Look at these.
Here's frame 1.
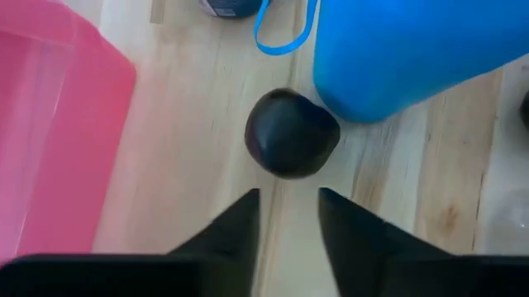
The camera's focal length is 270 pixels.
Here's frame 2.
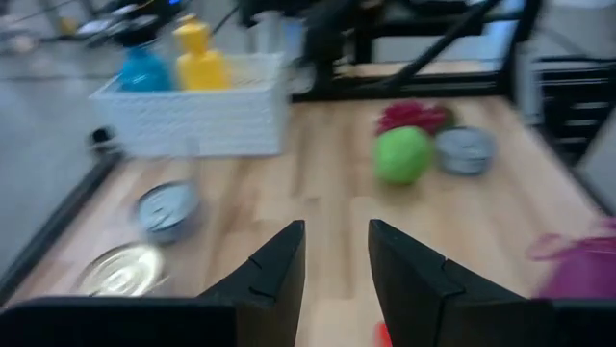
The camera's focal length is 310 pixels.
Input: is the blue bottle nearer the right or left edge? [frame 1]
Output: right
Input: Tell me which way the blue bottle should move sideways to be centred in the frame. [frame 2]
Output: right
